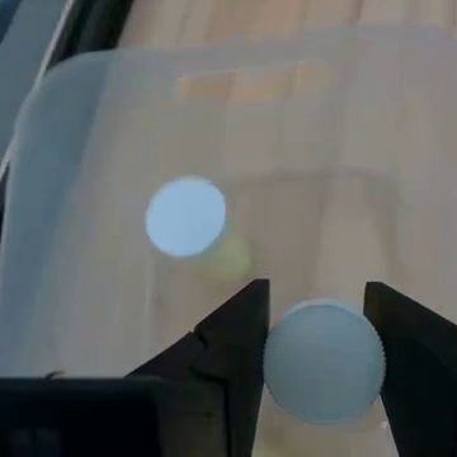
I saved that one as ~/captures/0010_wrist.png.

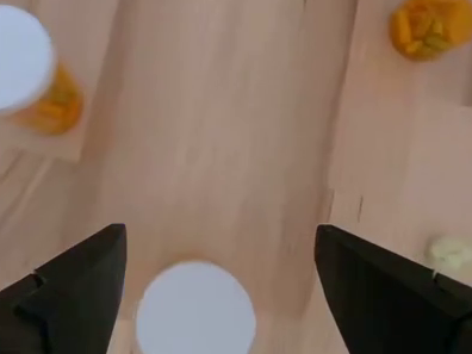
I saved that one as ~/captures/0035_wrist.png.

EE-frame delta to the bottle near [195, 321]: 9 millimeters to the left, then 43 millimeters down, then 16 millimeters forward
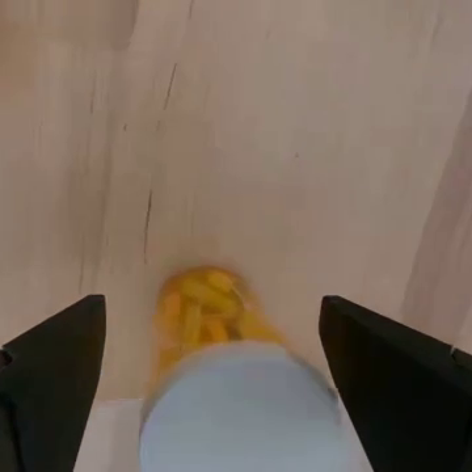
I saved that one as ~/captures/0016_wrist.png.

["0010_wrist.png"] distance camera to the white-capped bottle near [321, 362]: 82 millimeters
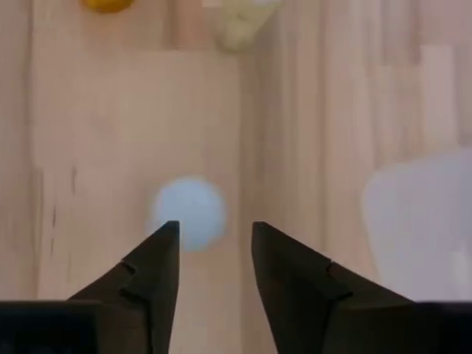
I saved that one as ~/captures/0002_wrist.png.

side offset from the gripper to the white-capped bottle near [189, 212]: 12 millimeters to the left
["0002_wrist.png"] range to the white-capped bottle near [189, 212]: 177 millimeters
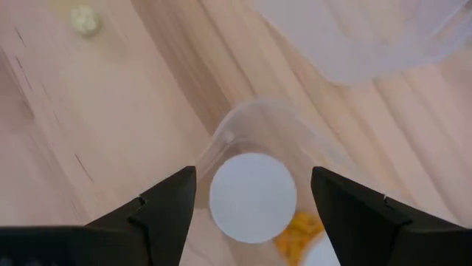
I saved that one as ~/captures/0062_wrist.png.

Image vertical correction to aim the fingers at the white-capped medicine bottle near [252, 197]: down
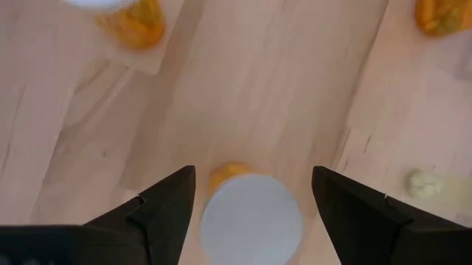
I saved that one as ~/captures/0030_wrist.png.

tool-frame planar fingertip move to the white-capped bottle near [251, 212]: 4 millimeters to the left, then 8 millimeters down
